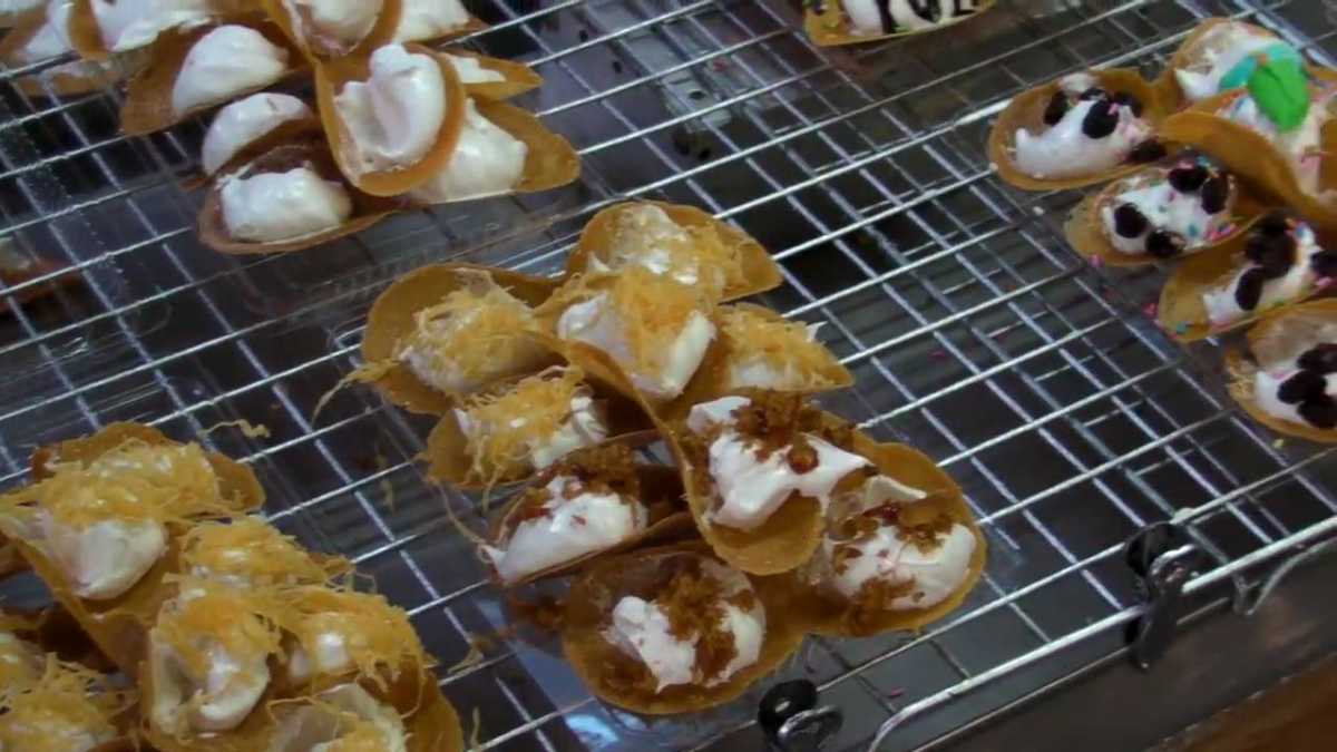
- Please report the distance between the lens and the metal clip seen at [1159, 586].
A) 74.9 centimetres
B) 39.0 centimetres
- A)
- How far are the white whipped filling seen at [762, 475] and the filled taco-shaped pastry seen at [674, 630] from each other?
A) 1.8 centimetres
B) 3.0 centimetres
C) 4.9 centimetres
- C)
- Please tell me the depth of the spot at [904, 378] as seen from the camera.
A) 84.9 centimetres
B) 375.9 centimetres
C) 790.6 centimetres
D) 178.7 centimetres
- A)
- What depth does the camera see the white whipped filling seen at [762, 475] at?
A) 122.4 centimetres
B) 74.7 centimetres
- B)
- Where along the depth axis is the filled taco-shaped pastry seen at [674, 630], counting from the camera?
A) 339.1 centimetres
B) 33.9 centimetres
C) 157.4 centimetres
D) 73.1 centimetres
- D)
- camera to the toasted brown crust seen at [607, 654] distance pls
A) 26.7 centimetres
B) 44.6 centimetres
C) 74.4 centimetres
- C)
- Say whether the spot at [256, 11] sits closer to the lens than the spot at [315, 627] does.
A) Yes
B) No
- B)
